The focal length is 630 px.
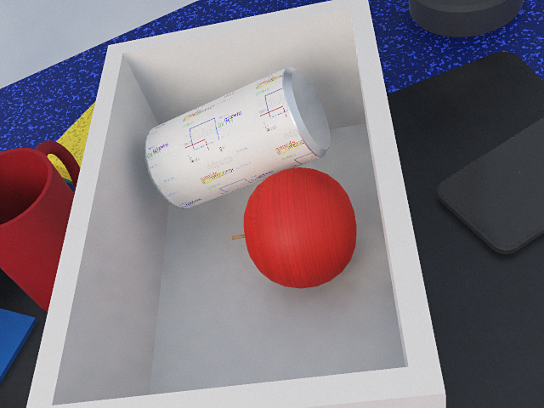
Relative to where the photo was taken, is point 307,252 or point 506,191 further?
point 506,191

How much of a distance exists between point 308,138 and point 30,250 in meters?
0.20

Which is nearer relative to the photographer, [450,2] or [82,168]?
[82,168]

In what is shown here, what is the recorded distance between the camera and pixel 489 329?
41.1cm

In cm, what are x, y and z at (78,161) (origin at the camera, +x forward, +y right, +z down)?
(55.3, -16.9, -3.7)

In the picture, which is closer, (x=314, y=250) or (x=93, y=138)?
(x=314, y=250)

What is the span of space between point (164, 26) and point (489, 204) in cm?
41.9

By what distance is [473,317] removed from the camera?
41.8cm

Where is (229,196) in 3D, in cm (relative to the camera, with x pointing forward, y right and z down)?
(52.6, -3.5, -0.6)

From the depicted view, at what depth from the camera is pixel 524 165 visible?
474 millimetres

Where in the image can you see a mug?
[39, 223]

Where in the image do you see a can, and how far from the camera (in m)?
(238, 139), 0.423 m

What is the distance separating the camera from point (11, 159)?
1.500 ft

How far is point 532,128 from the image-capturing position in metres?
0.49

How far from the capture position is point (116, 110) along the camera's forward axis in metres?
0.45

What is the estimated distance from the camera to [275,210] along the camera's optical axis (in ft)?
1.32

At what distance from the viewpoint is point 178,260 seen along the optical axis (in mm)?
497

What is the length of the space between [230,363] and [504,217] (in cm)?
21.8

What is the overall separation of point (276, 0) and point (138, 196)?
0.33 m
